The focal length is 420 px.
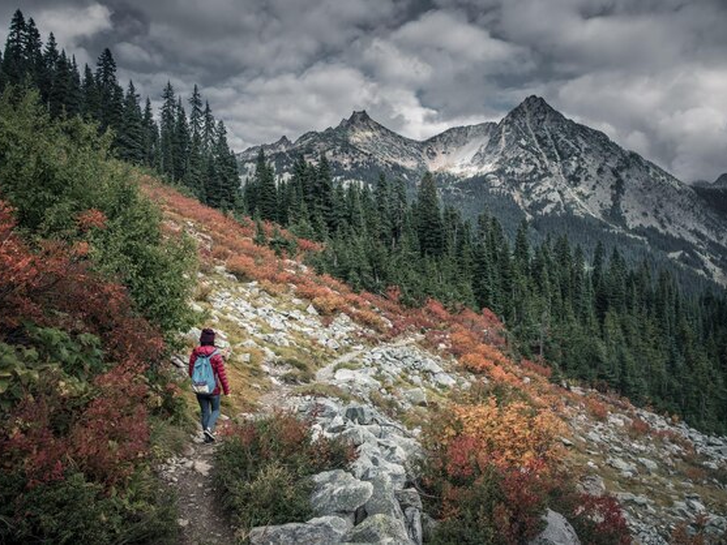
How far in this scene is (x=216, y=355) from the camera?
904cm

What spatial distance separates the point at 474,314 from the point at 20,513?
150ft

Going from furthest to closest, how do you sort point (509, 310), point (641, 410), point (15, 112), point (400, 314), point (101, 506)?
point (509, 310) > point (641, 410) > point (400, 314) > point (15, 112) > point (101, 506)

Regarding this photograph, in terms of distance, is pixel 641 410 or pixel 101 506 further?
pixel 641 410

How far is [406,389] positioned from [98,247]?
13.4 meters

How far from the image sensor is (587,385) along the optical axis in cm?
5125

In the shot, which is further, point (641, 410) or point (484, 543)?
point (641, 410)

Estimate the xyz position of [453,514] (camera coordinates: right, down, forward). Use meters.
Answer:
(1.66, 4.46, 7.79)

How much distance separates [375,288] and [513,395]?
2062 centimetres

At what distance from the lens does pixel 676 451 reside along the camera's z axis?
31040mm

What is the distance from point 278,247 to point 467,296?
1167 inches

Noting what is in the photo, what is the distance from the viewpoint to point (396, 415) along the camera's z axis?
15326 mm

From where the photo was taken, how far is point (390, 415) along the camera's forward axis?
49.5ft

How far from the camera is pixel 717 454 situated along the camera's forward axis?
3727cm

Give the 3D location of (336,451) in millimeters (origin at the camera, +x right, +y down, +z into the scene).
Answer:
(-542, 3576, 8472)

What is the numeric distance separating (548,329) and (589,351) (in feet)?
20.2

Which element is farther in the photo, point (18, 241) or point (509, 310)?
point (509, 310)

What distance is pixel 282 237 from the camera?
37504mm

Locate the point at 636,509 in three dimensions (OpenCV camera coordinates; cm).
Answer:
(1109, 962, 1706)

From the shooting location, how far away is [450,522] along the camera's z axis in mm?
7525

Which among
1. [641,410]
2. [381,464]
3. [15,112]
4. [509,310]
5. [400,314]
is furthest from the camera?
[509,310]

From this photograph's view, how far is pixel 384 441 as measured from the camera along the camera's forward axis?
33.7 ft

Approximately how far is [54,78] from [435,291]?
61.3 meters
